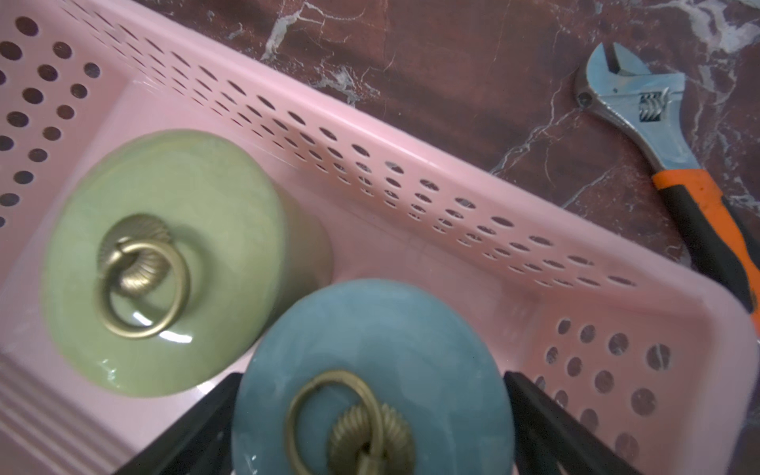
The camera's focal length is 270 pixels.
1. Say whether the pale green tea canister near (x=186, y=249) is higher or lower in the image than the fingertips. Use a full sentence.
In the image, the pale green tea canister near (x=186, y=249) appears higher than the fingertips.
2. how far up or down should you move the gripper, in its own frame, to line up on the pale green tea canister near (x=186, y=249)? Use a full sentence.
The up/down move of the end effector in its own frame that lines it up with the pale green tea canister near (x=186, y=249) is 51 millimetres up.
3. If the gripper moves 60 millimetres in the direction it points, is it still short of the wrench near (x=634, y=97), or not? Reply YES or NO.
YES
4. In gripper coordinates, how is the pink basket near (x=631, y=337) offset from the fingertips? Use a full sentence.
For the tool tip to get to the pink basket near (x=631, y=337), move it 97 millimetres right, 11 millimetres up and 12 millimetres forward.
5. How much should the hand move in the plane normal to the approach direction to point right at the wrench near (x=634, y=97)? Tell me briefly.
Shift 156 millimetres right and 84 millimetres up.
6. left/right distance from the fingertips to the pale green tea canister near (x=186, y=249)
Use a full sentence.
The sideways correction needed to align the end effector with the pale green tea canister near (x=186, y=249) is 52 millimetres left.
